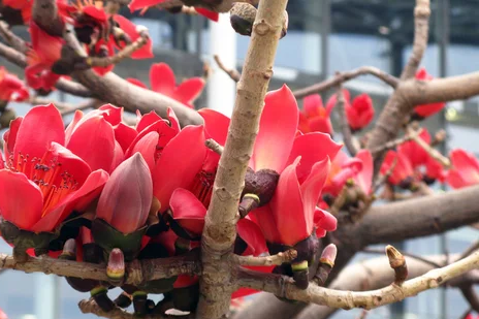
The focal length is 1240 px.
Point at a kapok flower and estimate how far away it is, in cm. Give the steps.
Location: (38, 171)
Endpoints: (10, 123), (65, 217)
Size in pixels = sqrt((65 - 10)^2 + (217 - 123)^2) = 109 px
Real size: about 8.0 cm
Depth = focal length * real size / size in pixels = 1240 * 8.0 / 109 = 91.0 cm
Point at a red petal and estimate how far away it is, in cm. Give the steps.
Location: (290, 208)
Endpoints: (287, 167), (293, 245)
Size in pixels = sqrt((293 - 287)^2 + (245 - 167)^2) = 78 px
Real size: about 5.6 cm
Depth = focal length * real size / size in pixels = 1240 * 5.6 / 78 = 89.0 cm
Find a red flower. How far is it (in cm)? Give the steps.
Location: (293, 172)
Endpoints: (283, 88), (297, 241)
Size in pixels = sqrt((297 - 283)^2 + (241 - 88)^2) = 154 px
Real size: about 11.4 cm
Depth = focal length * real size / size in pixels = 1240 * 11.4 / 154 = 91.8 cm
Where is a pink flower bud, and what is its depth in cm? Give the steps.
Location: (127, 195)
Endpoints: (118, 229), (138, 153)
Size in pixels = sqrt((138 - 118)^2 + (229 - 153)^2) = 79 px
Real size: about 5.6 cm
Depth = focal length * real size / size in pixels = 1240 * 5.6 / 79 = 87.9 cm
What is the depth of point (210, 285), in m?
0.902
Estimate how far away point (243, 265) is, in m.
0.908
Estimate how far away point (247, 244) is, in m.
0.932
